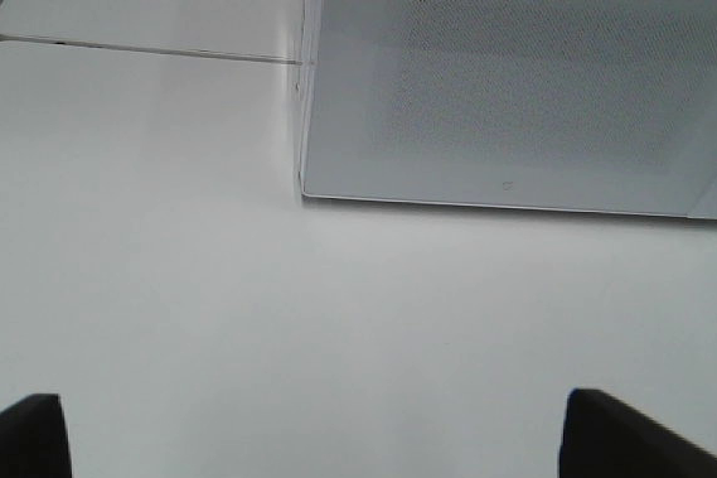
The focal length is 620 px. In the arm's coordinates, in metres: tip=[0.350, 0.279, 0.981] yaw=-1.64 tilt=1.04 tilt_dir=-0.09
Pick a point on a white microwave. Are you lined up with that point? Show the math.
White microwave: at (510, 104)
Where the gripper would land if lowered straight down: below the image
Error right in the image ≈ 0.152 m
Error up in the image ≈ 0.335 m
Image right, in the arm's axes = (cos(yaw), sin(yaw)) = (cos(-1.64), sin(-1.64)) = (-0.069, -0.998)
Image up, in the arm's axes = (-sin(yaw), cos(yaw)) = (0.998, -0.069)
Move = error right × image right + error up × image up = 0.152 × (-0.069, -0.998) + 0.335 × (0.998, -0.069) = (0.324, -0.175) m
Target = tip + move = (0.350, 0.279) + (0.324, -0.175) = (0.674, 0.104) m
Length of the move = √(0.324² + (-0.175)²) = 0.368 m
Lined up (within 0.02 m)? 0.368 ≥ 0.02, so no
